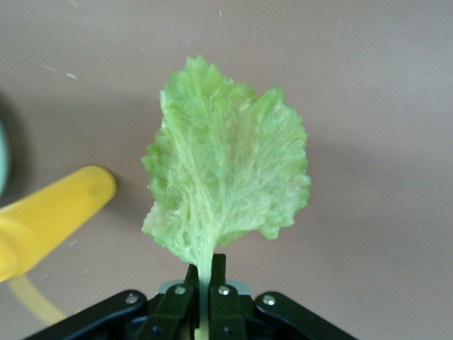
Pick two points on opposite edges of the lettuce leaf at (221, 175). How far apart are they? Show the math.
True size ≈ 10.3 cm
Endpoints: (186, 261), (256, 94)
Apparent size = √((256 − 186)² + (261 − 94)²) = 181 px
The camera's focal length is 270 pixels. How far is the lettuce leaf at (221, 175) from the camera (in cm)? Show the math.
Depth = focal length × true size ÷ apparent size = 270 × 10.3 ÷ 181 = 15.4 cm
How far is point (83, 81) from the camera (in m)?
0.285
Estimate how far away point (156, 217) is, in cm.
16.6
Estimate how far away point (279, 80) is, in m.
0.276
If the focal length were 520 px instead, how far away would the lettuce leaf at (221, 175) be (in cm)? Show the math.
Depth = focal length × true size ÷ apparent size = 520 × 10.3 ÷ 181 = 29.6 cm
